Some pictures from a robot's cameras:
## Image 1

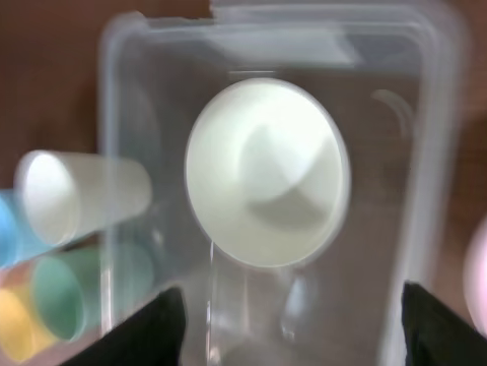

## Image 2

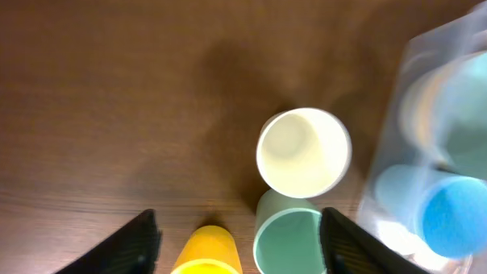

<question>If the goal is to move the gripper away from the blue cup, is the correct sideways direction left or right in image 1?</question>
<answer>right</answer>
